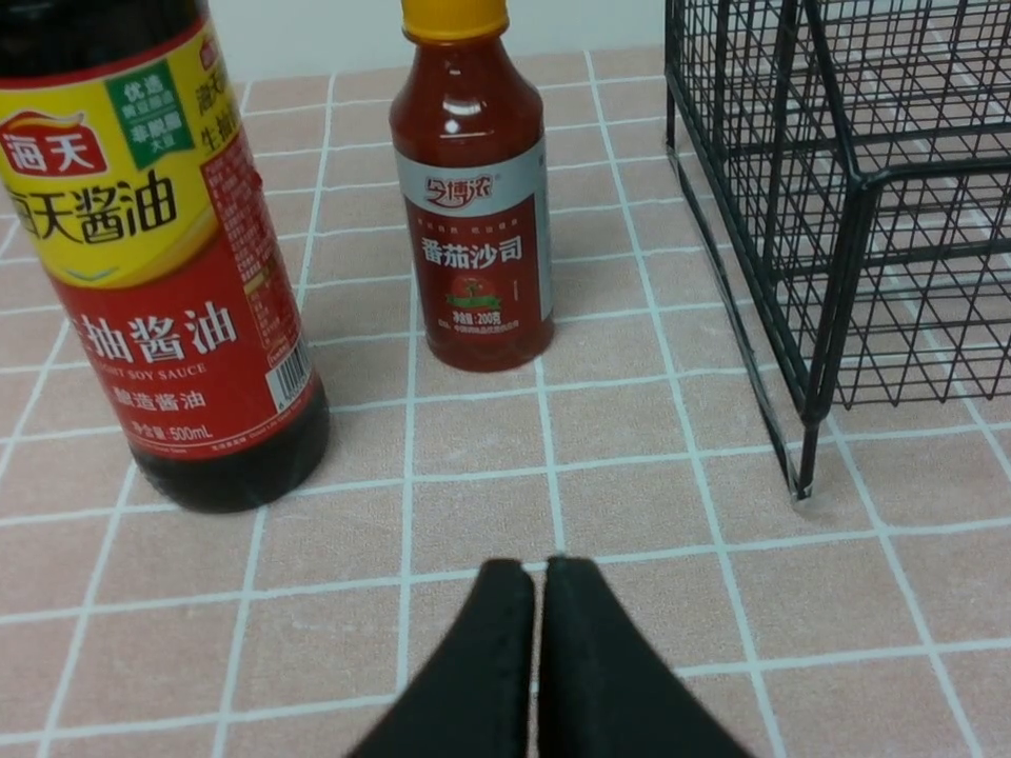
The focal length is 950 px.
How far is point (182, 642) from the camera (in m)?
0.27
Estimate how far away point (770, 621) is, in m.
0.27
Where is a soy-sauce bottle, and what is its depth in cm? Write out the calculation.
Location: (145, 274)
Endpoints: (46, 273), (256, 170)
Size in the image = √((256 - 46)² + (273 - 170)²) = 234 px
Real size ≈ 5.9 cm
Distance = focal length × real size / size in the image = 950 × 5.9 / 234 = 24.0 cm
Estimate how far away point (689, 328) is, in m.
0.36
